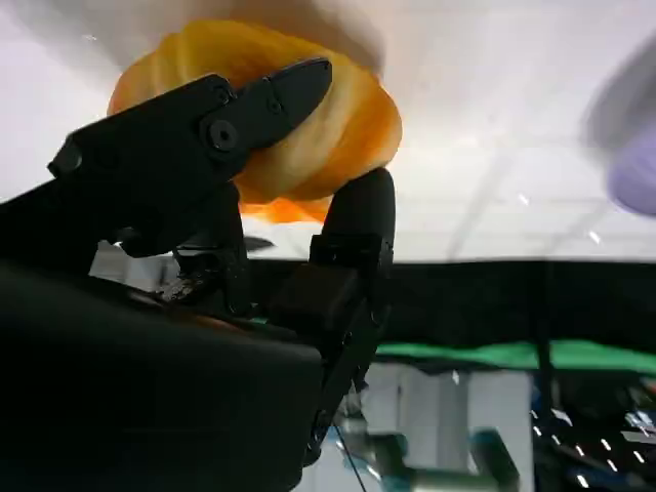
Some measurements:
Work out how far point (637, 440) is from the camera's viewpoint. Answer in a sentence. The distance between the lens and point (637, 440) is 315.5 cm.
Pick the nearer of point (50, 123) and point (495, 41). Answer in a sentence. Between point (50, 123) and point (495, 41), the lens is nearest to point (495, 41).
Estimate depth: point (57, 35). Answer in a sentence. In this image, the depth of point (57, 35) is roughly 16.7 cm.
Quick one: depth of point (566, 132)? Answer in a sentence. The estimated depth of point (566, 132) from the camera is 20.0 cm.
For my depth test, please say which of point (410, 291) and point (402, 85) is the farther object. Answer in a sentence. Of point (410, 291) and point (402, 85), the more remote from the camera is point (410, 291).
